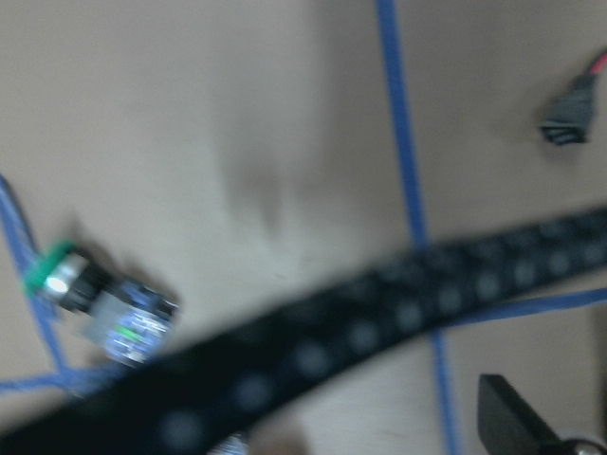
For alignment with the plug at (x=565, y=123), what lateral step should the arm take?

Right 12.1 cm.

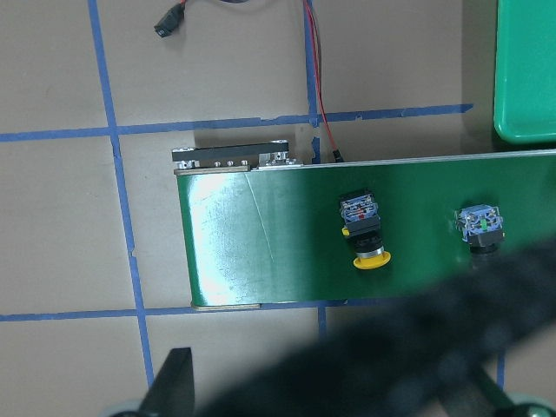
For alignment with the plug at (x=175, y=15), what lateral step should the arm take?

Left 12.9 cm.

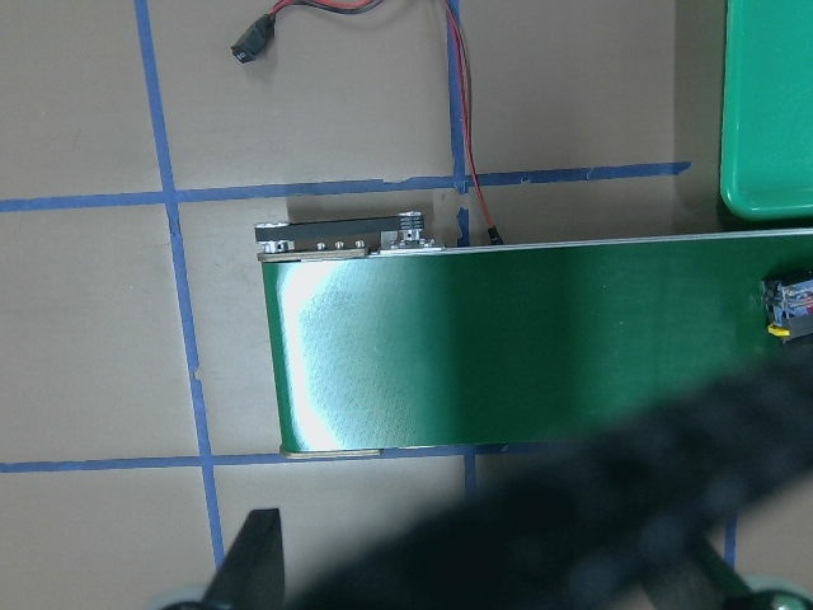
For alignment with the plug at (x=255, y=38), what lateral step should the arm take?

Left 13.0 cm.

